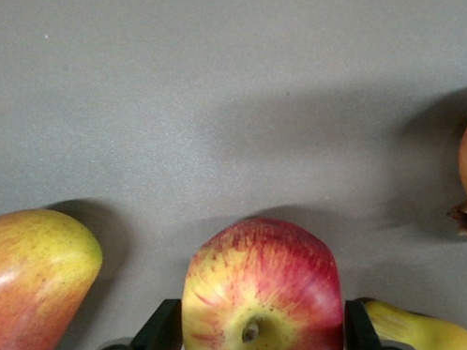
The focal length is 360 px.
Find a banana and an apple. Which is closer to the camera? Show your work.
Banana: pixel (439, 341), depth ~ 17.4 cm
Apple: pixel (262, 302), depth ~ 13.0 cm
Comparison: 13.0 < 17.4
Answer: apple
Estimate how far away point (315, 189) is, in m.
0.188
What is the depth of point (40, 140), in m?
0.188
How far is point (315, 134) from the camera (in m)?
0.184
